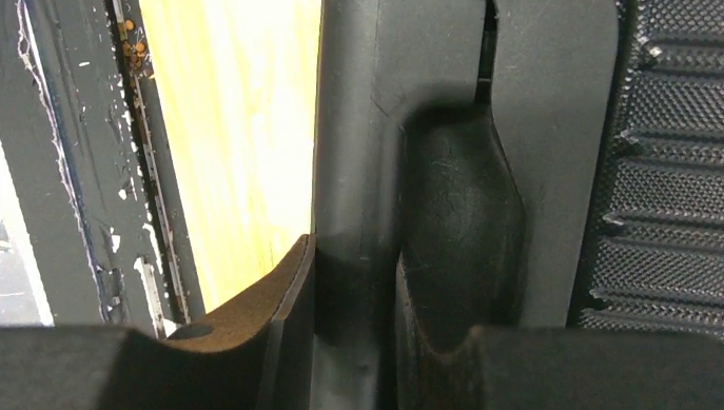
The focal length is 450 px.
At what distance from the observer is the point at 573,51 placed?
0.10 meters

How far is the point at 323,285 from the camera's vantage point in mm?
133

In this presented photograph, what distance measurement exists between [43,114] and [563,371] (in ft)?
1.43

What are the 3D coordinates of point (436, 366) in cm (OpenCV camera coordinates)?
(1.0, 2.1, 6.0)

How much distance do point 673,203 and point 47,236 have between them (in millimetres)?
452

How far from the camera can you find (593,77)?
10.2cm

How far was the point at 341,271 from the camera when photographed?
130mm

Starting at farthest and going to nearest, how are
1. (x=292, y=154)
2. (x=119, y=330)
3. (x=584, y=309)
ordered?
(x=292, y=154) > (x=584, y=309) > (x=119, y=330)

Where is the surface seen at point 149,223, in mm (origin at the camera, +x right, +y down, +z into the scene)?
(-177, 16, 382)

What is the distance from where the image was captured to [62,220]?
390mm

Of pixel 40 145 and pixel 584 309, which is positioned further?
pixel 40 145

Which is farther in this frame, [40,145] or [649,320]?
[40,145]

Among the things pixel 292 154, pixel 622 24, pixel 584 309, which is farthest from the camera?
pixel 292 154

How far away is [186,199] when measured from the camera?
1.212 ft

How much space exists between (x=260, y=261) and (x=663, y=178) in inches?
12.39

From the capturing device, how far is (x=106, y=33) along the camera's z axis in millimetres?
341

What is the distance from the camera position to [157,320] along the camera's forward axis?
0.41m

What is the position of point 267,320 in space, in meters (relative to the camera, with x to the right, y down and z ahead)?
(-0.017, 0.021, 0.084)

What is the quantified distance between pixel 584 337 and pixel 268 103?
0.33m

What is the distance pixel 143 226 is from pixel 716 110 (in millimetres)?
389

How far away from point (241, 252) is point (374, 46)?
11.43 inches

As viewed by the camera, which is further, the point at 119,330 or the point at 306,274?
the point at 306,274

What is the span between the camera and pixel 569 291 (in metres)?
0.12
